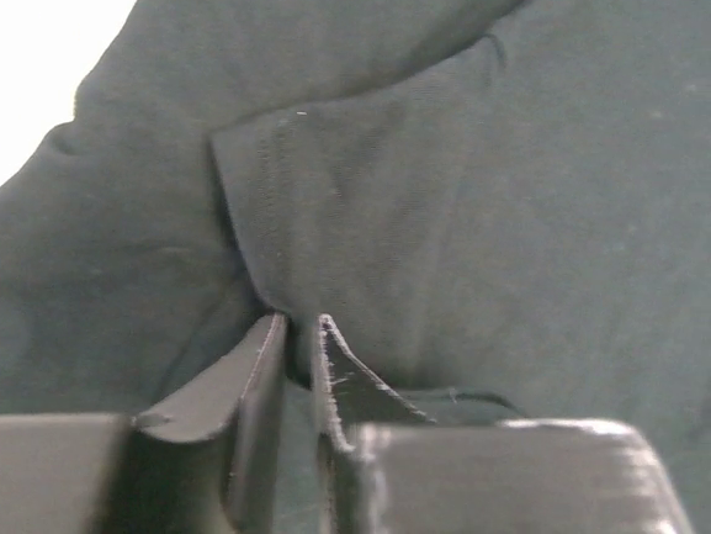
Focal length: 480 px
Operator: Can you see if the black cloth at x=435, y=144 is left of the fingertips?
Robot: no
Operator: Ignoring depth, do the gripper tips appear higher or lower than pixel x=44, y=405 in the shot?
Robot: higher
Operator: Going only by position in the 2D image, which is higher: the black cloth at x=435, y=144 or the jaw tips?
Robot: the black cloth at x=435, y=144
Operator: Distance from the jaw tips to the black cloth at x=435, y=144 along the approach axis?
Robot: approx. 0.058 meters
